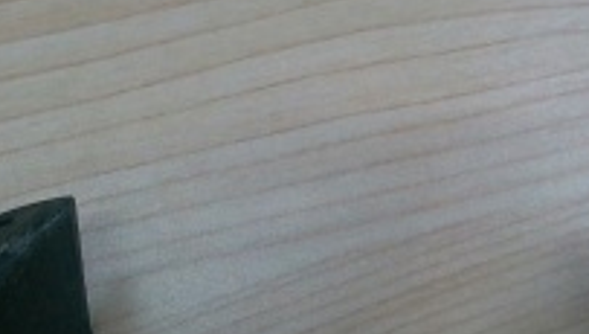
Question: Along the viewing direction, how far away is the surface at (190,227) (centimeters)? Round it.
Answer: Along the camera's viewing axis, the surface at (190,227) is 11 centimeters out.

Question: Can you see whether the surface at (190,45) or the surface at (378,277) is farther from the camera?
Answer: Of the surface at (190,45) and the surface at (378,277), the one sitting further away is the surface at (190,45).

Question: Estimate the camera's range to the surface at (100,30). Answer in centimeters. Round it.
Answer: The surface at (100,30) lies at roughly 13 centimeters from the camera.

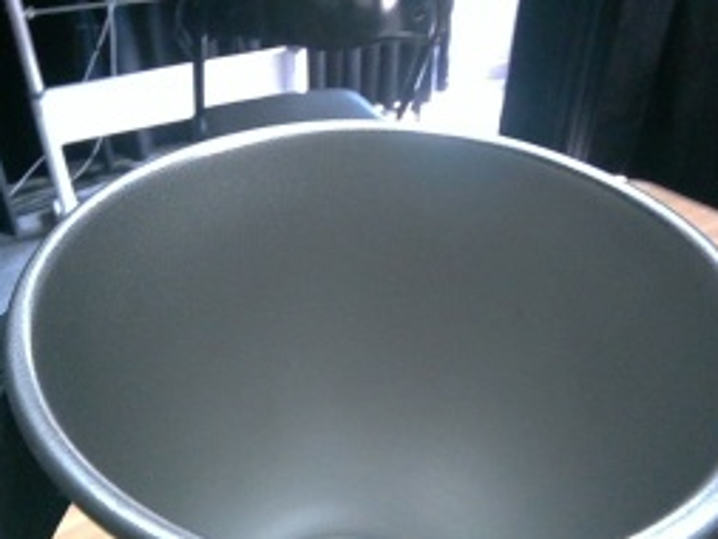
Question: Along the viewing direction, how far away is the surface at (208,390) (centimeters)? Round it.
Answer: Along the camera's viewing axis, the surface at (208,390) is 11 centimeters out.

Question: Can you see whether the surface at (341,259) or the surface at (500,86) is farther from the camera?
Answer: Of the surface at (341,259) and the surface at (500,86), the one sitting further away is the surface at (500,86).

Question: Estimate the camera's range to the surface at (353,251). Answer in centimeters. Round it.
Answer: The surface at (353,251) lies at roughly 12 centimeters from the camera.

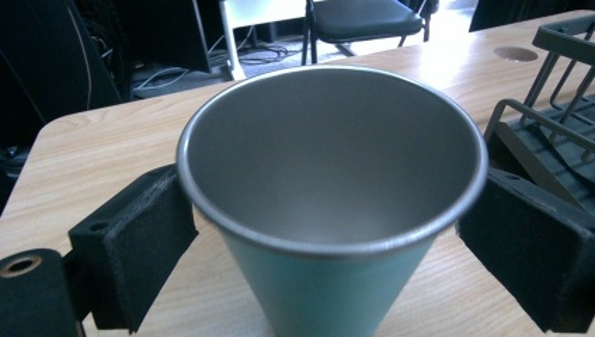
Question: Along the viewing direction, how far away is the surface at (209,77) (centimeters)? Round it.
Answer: Along the camera's viewing axis, the surface at (209,77) is 174 centimeters out.

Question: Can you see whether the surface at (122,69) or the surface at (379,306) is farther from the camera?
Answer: Of the surface at (122,69) and the surface at (379,306), the one sitting further away is the surface at (122,69).

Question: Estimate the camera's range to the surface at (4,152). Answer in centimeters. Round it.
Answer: The surface at (4,152) lies at roughly 114 centimeters from the camera.

